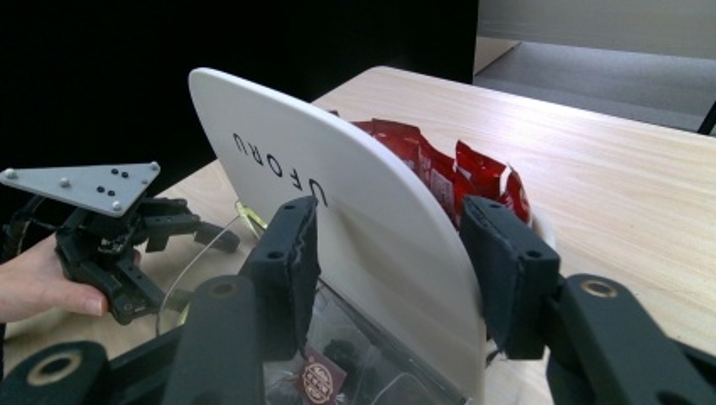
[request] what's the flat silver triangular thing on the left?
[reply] A metal plate on a hand-held gripper
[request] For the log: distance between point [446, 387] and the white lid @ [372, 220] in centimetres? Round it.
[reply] 6 cm
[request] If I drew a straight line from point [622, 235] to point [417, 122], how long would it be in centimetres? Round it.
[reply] 27 cm
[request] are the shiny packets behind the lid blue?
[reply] No, the shiny packets are red.
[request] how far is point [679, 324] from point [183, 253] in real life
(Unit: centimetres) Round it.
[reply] 42 cm
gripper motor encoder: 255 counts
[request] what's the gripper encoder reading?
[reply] 255 counts
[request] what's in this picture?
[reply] A dark gripper is around an upright white lid with black lettering, with red packets behind it, a clear container in front, and a hand with another gripper device at left, all at a light wood table.
